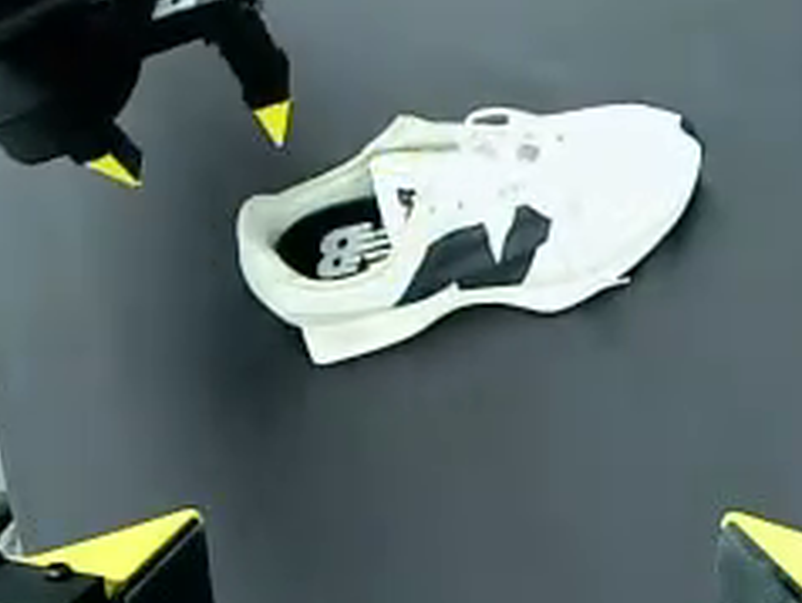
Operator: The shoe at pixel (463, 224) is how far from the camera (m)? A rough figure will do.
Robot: It's about 0.39 m away.
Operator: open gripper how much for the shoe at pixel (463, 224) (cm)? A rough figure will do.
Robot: roughly 11 cm
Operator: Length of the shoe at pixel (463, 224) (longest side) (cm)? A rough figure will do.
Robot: Approximately 29 cm.
